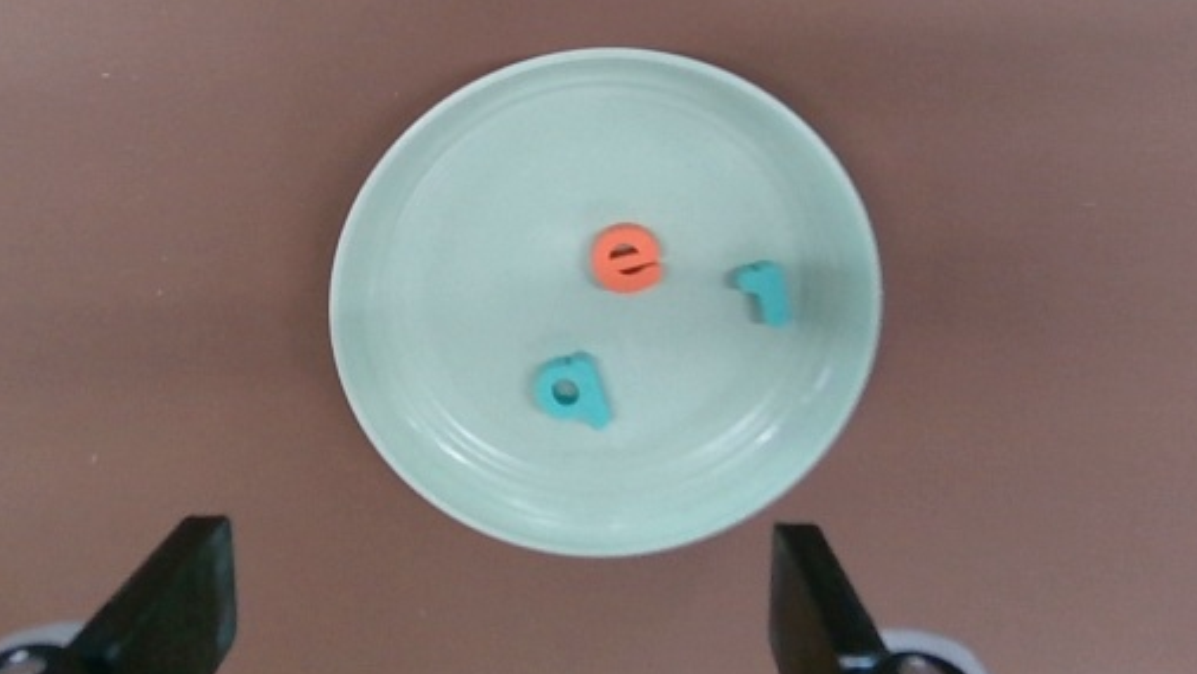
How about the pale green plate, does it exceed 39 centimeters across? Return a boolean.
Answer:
False
